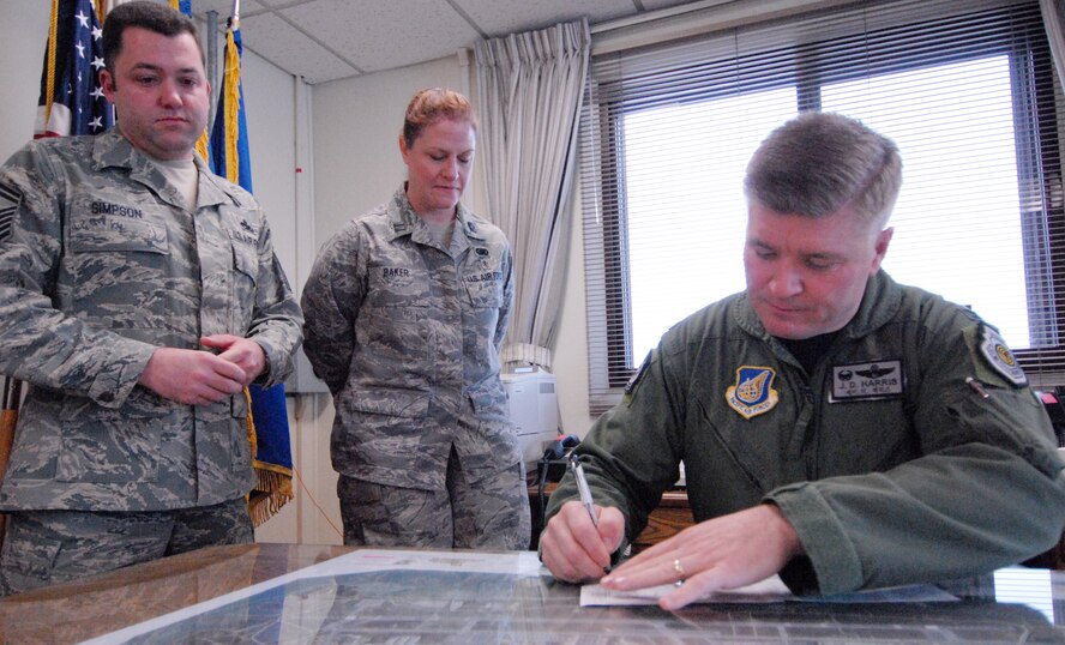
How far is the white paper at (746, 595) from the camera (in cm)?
77.1
